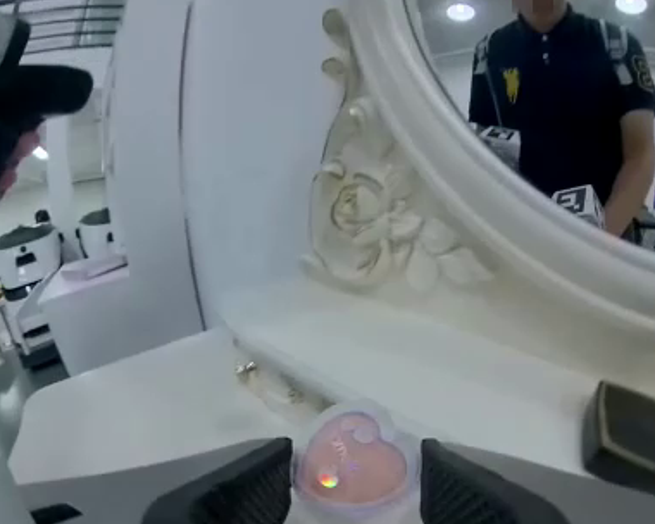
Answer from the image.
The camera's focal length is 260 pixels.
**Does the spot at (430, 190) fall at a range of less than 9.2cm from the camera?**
no

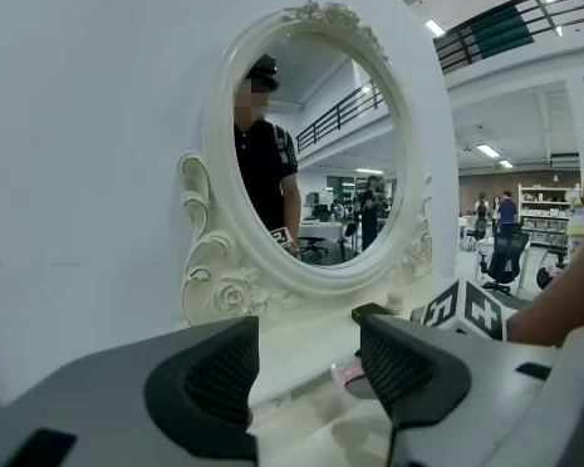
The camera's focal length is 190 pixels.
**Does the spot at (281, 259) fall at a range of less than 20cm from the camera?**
no

